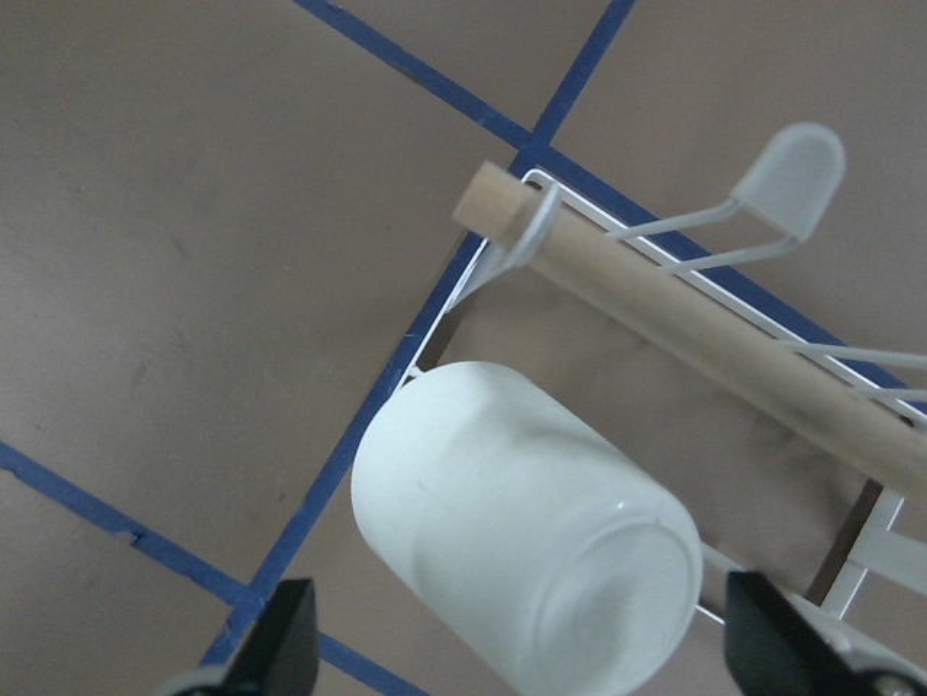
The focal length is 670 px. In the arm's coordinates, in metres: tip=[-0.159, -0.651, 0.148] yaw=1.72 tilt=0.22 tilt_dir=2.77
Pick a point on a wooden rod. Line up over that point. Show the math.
Wooden rod: pixel (695, 334)
Going straight down, the gripper lands at: (516, 590)
Error right in the picture ≈ 0.034 m
Error up in the picture ≈ 0.058 m
Picture right, in the arm's axes = (cos(yaw), sin(yaw)) = (cos(1.72), sin(1.72)) = (-0.149, 0.989)
Picture up, in the arm's axes = (-sin(yaw), cos(yaw)) = (-0.989, -0.149)
Move = error right × picture right + error up × picture up = 0.034 × (-0.149, 0.989) + 0.058 × (-0.989, -0.149) = (-0.062, 0.025) m
Goal = tip + move = (-0.159, -0.651) + (-0.062, 0.025) = (-0.221, -0.626) m
Distance to move = √((-0.062)² + 0.025²) = 0.067 m
Lined up before moving (within 0.02 m)? 0.067 ≥ 0.02, so no
